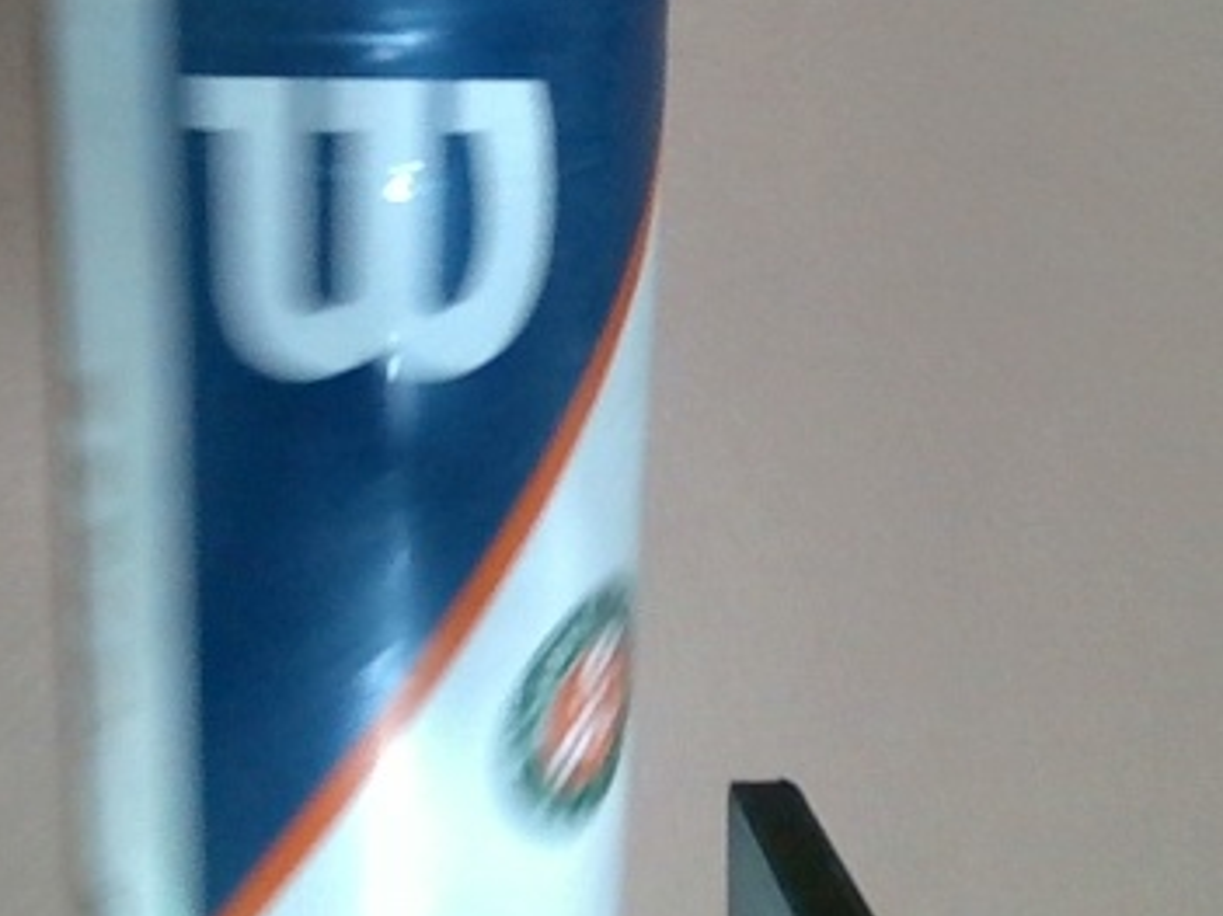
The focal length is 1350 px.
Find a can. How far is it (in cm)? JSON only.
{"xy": [357, 95], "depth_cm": 12.1}
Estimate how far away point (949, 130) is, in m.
0.222
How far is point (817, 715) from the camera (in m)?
0.244
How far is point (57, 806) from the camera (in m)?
0.225
